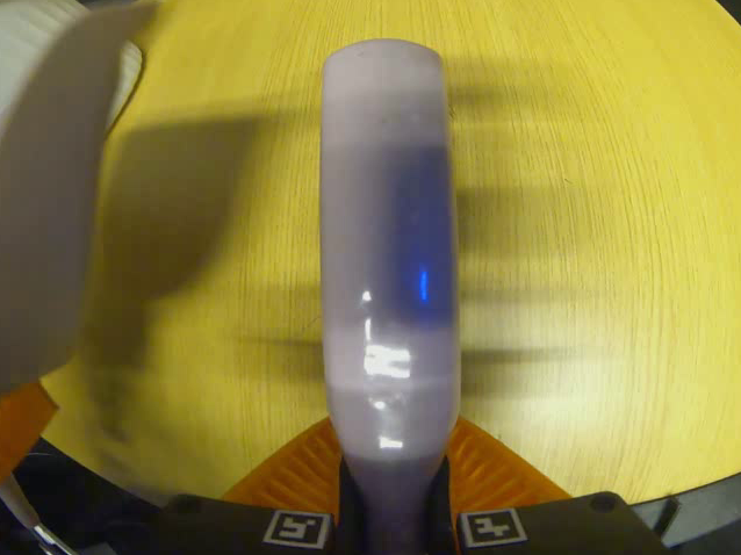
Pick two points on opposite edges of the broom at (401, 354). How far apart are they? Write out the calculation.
Real size ≈ 3.8 cm
Endpoints: (324, 357), (457, 352)
Apparent size = √((457 - 324)² + (357 - 352)²) = 133 px
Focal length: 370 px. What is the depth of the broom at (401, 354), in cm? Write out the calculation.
Depth = focal length · real size / apparent size = 370 · 3.8 / 133 = 10.6 cm
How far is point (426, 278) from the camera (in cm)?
9.9
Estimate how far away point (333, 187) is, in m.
0.104
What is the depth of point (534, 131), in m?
0.207
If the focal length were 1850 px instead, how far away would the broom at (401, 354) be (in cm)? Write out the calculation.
Depth = focal length · real size / apparent size = 1850 · 3.8 / 133 = 52.9 cm
